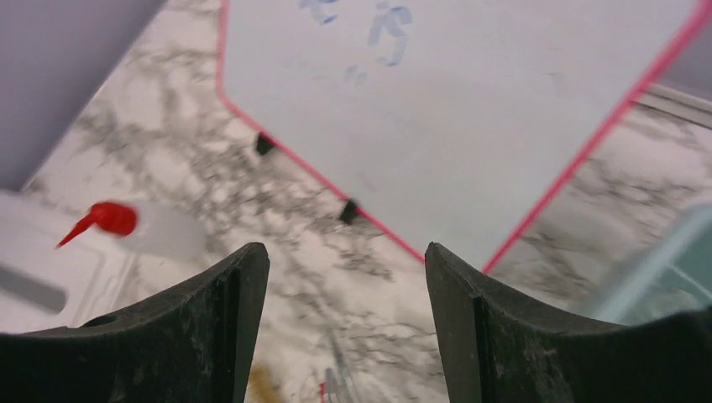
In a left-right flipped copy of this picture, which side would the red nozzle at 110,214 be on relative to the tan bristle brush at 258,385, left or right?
right

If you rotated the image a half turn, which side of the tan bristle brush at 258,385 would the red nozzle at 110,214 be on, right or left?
right

